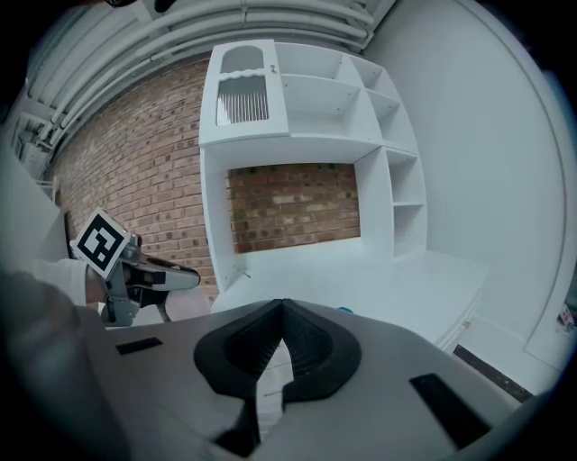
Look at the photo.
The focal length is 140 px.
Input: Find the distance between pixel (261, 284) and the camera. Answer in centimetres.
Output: around 48.2 cm
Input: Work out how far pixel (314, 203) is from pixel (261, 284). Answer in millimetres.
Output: around 500 mm
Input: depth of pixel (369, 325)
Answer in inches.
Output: around 2.4 in
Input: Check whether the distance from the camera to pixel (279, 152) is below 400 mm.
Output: no
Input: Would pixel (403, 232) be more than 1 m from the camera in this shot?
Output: no
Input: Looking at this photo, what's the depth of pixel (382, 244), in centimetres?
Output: around 55.3 cm
